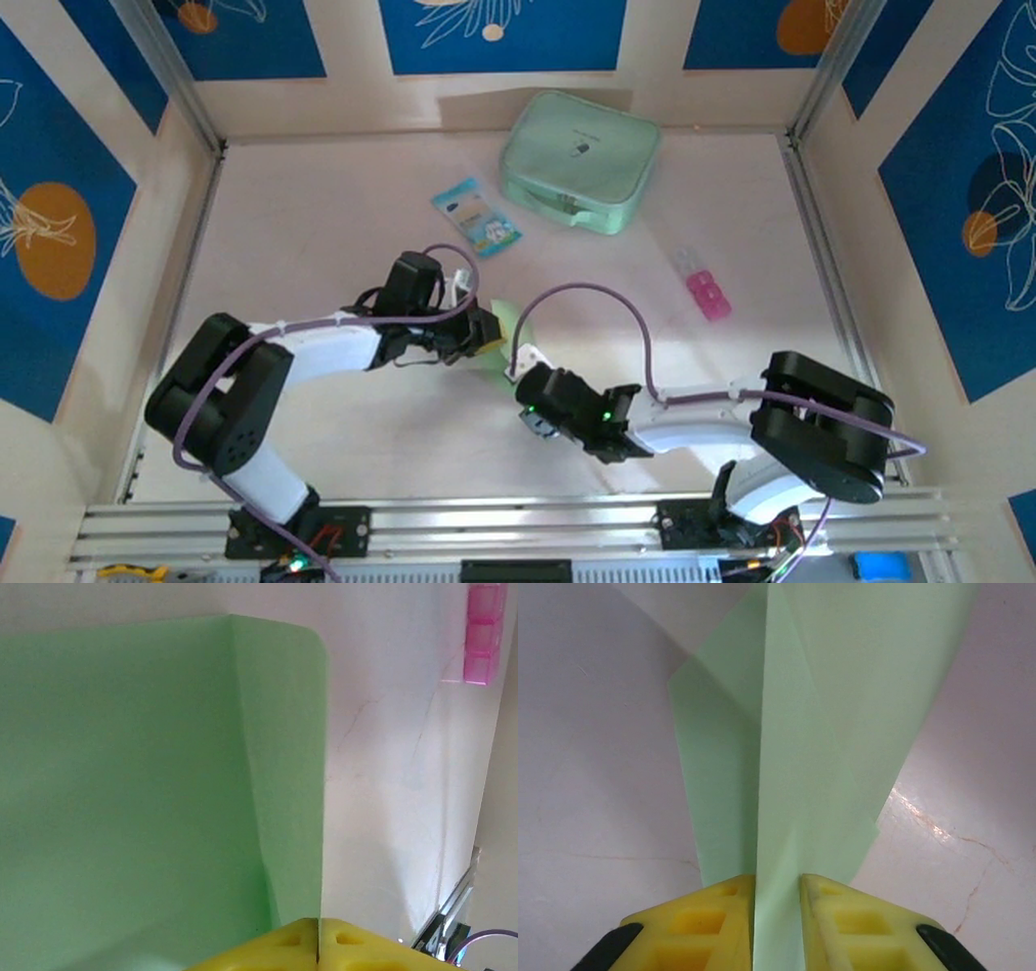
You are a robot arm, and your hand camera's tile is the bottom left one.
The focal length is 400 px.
(1) how should the end effector move to reach the paper near [116, 801], relative to itself
Give it in millimeters. Tell me briefly.
Solution: To get to the paper near [116, 801]: 58 millimetres left, 19 millimetres up and 32 millimetres forward.
(2) how should the end effector move to reach the pink block near [485, 631], relative to itself
Give it in millimeters. Tell me briefly.
Solution: To get to the pink block near [485, 631]: 151 millimetres right, 44 millimetres up and 313 millimetres forward.
